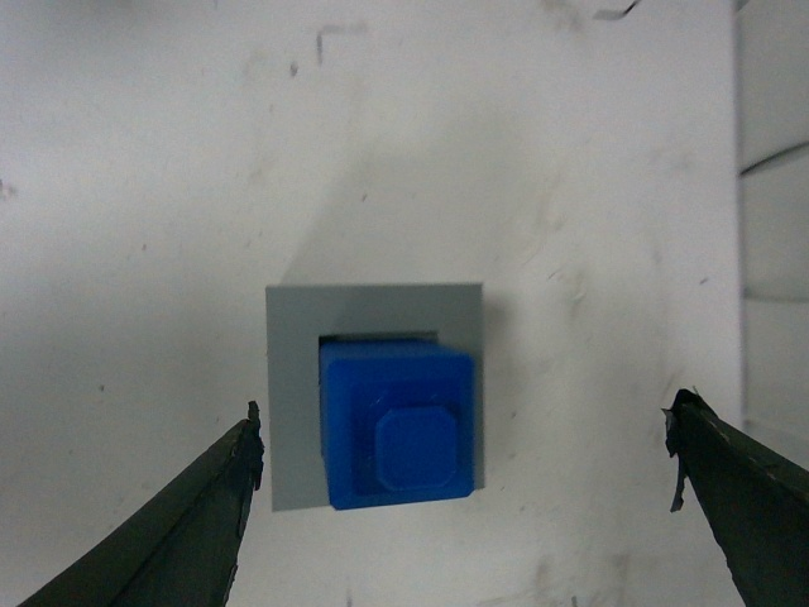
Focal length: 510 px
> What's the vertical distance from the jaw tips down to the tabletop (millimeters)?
184 mm
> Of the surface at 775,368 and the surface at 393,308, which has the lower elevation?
the surface at 775,368
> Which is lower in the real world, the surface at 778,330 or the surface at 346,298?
the surface at 778,330
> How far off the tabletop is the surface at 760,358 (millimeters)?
17 mm
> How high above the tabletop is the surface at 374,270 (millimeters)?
0 mm
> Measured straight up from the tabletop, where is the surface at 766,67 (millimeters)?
29 mm
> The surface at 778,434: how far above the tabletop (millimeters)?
31 mm
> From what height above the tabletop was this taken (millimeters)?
280 mm
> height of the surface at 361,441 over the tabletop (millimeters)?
139 mm
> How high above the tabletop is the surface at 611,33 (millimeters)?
0 mm
